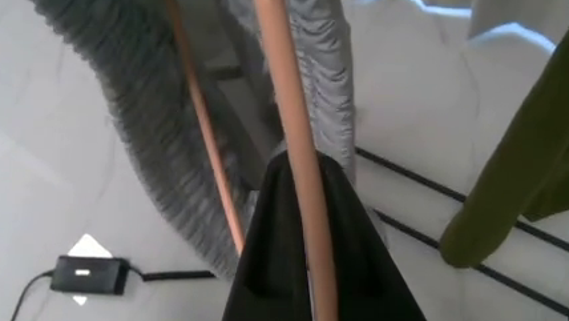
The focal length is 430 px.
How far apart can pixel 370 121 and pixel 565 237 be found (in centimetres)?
56.8

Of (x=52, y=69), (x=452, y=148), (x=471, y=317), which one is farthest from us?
(x=52, y=69)

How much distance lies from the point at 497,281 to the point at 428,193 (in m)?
0.266

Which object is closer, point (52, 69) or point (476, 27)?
point (476, 27)

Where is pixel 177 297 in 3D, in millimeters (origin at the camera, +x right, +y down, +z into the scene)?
(-284, 364, 1122)

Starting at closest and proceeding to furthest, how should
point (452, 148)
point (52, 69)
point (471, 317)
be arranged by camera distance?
point (471, 317) → point (452, 148) → point (52, 69)

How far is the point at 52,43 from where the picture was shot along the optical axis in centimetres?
170.1

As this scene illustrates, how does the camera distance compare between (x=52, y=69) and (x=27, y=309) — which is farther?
(x=52, y=69)

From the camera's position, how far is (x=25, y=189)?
1.378 meters

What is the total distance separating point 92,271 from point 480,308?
993 mm

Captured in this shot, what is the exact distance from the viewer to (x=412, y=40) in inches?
55.17

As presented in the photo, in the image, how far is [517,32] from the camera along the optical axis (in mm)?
1327

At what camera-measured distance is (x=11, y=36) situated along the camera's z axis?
5.817ft

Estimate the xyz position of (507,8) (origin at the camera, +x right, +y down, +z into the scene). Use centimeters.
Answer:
(64.5, -43.9, 127.8)

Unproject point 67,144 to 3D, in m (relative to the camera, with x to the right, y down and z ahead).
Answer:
(-0.745, -0.056, 1.443)

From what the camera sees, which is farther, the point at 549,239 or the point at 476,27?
the point at 476,27

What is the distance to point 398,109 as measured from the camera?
1.288 metres

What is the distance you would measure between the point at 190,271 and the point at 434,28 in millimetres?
1061

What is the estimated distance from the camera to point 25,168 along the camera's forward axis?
1419 mm

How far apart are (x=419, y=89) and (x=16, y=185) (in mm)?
1333

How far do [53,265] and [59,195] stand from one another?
0.776 feet

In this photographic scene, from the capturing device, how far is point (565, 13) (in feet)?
3.925

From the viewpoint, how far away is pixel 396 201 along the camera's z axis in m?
1.152
